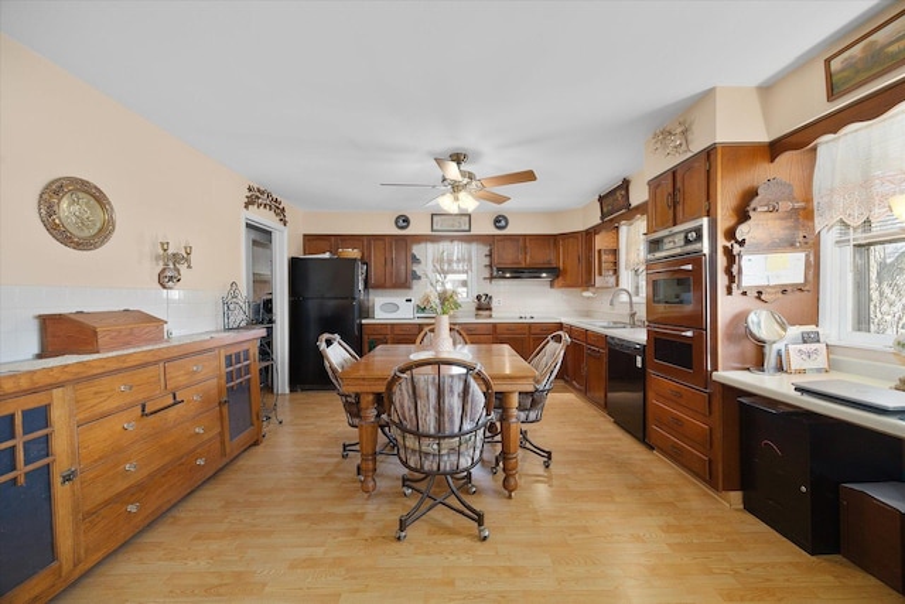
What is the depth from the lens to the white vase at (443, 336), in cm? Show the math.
Edge pixels: (439, 314), (444, 352)
Real size across the view: about 26.2 cm
Size in the image = sqrt((444 - 439)^2 + (352 - 314)^2) = 38 px
Focal length: about 370 px
Depth = focal length * real size / size in the image = 370 * 26.2 / 38 = 255.1 cm
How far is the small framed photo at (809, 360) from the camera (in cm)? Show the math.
Edge pixels: (782, 359), (828, 357)
Real size across the view: about 25.6 cm
Size in the image = sqrt((828 - 782)^2 + (359 - 357)^2) = 46 px
Depth = focal length * real size / size in the image = 370 * 25.6 / 46 = 205.9 cm
